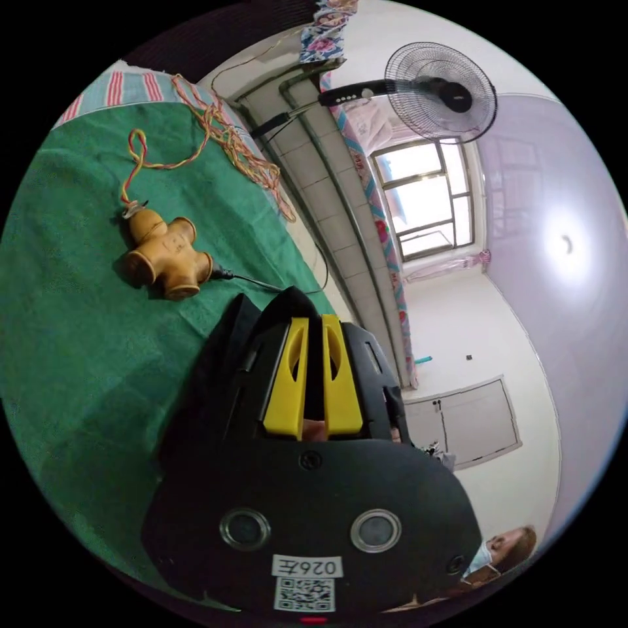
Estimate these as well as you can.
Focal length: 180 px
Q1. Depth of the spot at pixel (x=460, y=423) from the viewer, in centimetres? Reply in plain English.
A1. It's roughly 184.5 centimeters from the lens.

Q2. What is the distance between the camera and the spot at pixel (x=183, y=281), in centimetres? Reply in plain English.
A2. Roughly 14.8 centimeters.

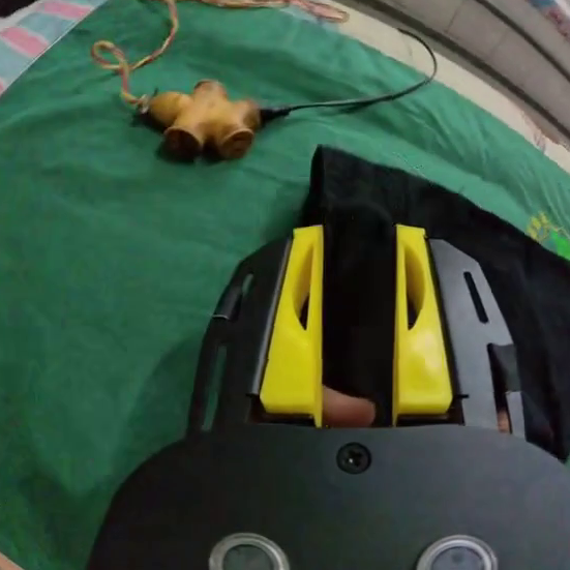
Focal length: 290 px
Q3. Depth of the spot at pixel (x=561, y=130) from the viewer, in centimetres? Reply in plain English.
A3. It's roughly 88.5 centimeters from the lens.

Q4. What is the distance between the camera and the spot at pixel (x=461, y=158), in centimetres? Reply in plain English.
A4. Roughly 36.9 centimeters.

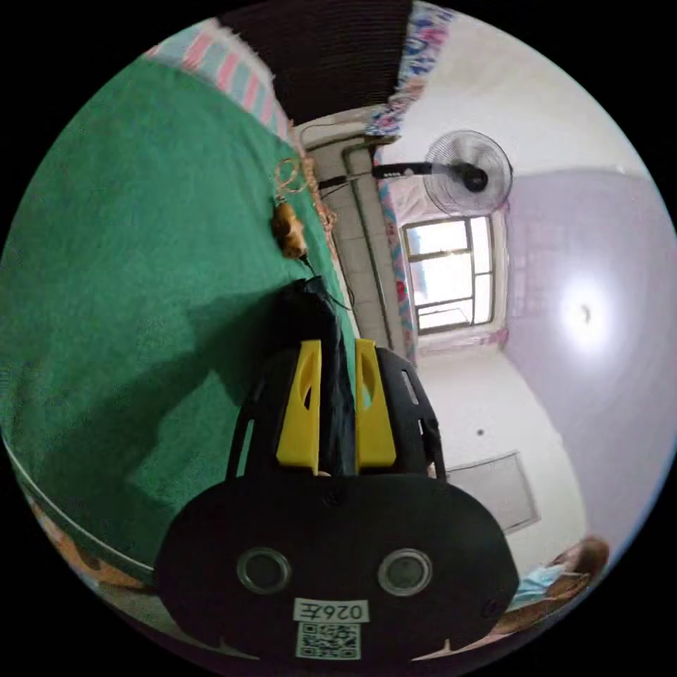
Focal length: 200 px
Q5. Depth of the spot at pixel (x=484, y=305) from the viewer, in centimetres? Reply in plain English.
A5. It's roughly 337.9 centimeters from the lens.

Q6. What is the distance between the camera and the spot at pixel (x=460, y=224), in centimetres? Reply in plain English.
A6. Roughly 273.0 centimeters.

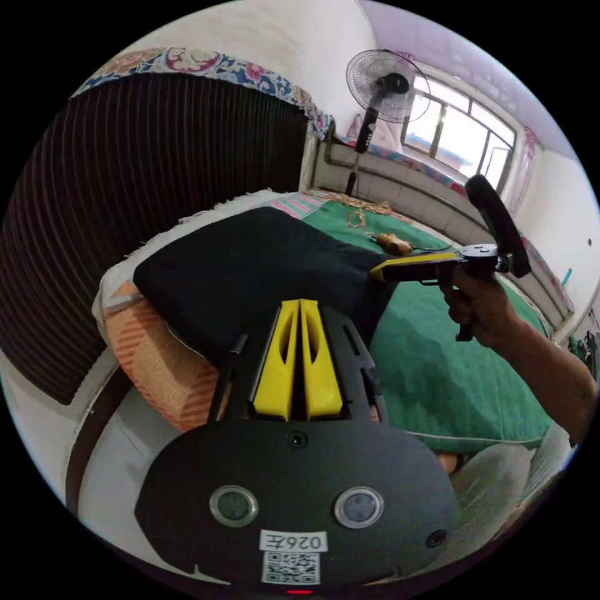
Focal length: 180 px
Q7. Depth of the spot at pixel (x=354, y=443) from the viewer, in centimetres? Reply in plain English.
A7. It's roughly 4.4 centimeters from the lens.

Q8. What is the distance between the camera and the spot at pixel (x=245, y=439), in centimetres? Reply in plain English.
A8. Roughly 4.5 centimeters.

